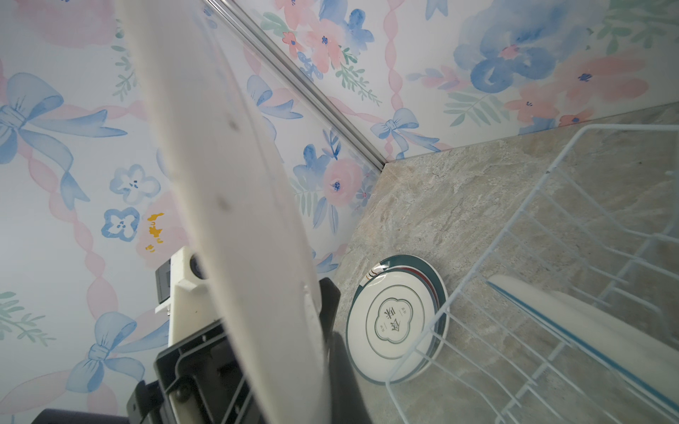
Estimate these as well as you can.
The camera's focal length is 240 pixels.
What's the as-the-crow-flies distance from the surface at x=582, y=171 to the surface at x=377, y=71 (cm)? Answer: roughly 36.6 centimetres
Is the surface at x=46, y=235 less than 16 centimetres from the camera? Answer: no
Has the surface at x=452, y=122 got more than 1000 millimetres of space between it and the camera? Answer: no
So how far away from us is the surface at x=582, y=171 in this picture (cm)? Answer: It's roughly 32.1 centimetres from the lens.
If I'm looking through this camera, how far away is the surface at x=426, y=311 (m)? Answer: Approximately 0.375 metres.
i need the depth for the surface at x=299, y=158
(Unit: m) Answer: 0.634 metres, roughly.
